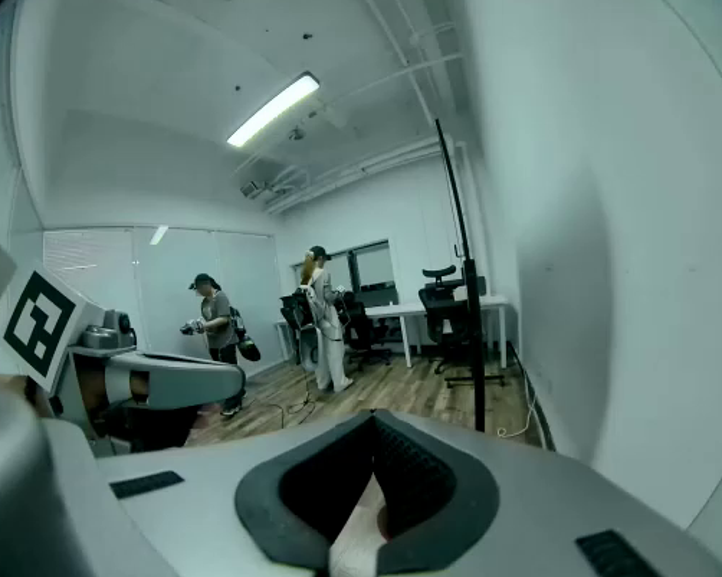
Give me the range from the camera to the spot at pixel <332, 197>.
It's 12.5 ft away.
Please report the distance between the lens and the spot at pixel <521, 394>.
Estimated at 4.8 ft.
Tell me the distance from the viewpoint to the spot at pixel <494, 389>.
Somewhere near 5.5 ft.
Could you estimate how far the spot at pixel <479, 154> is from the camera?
It's 8.6 ft away.
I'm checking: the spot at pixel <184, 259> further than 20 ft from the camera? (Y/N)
N
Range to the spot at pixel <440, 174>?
Maybe 9.7 ft.
